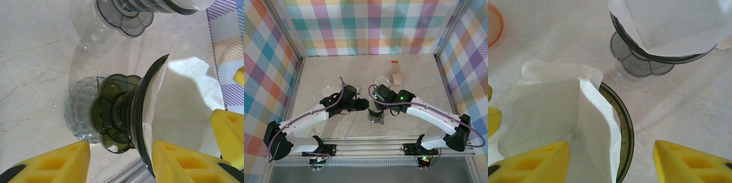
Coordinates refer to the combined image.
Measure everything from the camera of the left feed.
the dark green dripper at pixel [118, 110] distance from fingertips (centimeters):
7.7
